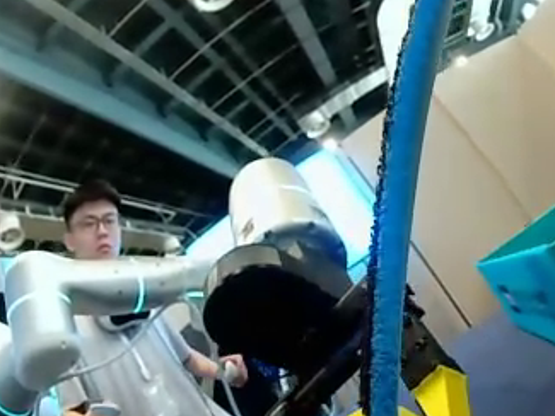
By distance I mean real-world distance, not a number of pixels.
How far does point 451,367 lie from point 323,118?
590.6cm

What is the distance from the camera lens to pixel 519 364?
1.206ft

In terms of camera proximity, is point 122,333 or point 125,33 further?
point 125,33

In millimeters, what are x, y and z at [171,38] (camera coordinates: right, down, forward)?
(-1522, -2238, 4255)

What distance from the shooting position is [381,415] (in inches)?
2.38

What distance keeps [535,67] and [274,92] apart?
4.539 metres

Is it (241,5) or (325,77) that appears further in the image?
(325,77)

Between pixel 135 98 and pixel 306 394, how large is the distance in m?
5.229

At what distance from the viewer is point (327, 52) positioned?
17.590ft

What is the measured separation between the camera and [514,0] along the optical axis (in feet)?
13.249

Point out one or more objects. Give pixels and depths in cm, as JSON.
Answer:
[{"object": "insole", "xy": [403, 200], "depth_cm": 6.5}]

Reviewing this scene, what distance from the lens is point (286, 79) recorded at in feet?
18.790

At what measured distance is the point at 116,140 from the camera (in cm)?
497.0

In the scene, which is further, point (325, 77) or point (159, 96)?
point (325, 77)

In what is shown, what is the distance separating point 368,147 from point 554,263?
6.313 ft

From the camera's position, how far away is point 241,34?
15.386ft

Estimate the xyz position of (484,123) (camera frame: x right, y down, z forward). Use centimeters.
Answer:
(116.4, -55.1, 183.7)

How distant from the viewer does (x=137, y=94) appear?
185.85 inches
